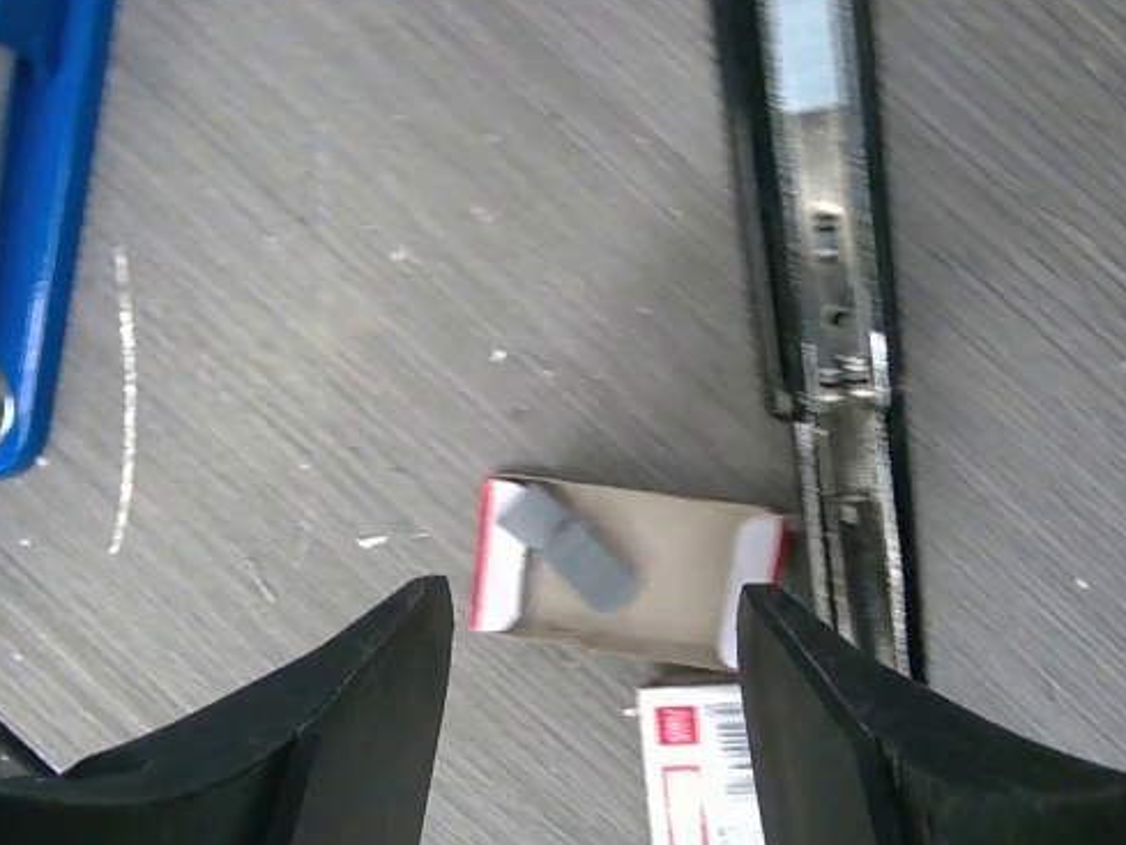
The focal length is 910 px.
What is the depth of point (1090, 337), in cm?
20.4
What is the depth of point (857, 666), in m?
0.104
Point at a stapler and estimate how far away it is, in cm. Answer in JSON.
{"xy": [10, 10], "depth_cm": 19.9}
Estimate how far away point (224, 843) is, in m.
0.063
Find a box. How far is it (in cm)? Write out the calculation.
Position in the image: (696, 551)
Edges: (617, 649), (637, 492)
Size in pixels = sqrt((637 - 617)^2 + (649 - 492)^2) = 158 px
Actual size: about 3.9 cm
Depth = focal length * actual size / size in pixels = 910 * 3.9 / 158 = 22.5 cm
